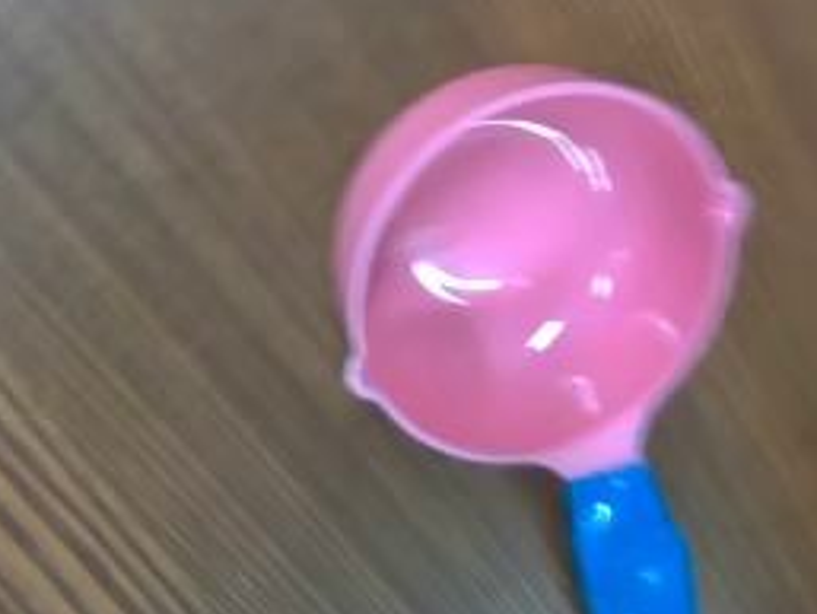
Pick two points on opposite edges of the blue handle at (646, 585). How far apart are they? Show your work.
Physical size ≈ 2.7 cm
Endpoints: (581, 602), (695, 574)
Apparent size = √((695 - 581)² + (602 - 574)²) = 117 px
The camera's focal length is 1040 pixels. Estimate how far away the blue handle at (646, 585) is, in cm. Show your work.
Distance = focal length · physical size / apparent size = 1040 · 2.7 / 117 = 24.0 cm
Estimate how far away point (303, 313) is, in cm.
21.9
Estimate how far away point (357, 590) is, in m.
0.239
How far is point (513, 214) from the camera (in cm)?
20.9
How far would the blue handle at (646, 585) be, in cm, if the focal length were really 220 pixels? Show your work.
Distance = focal length · physical size / apparent size = 220 · 2.7 / 117 = 5.1 cm
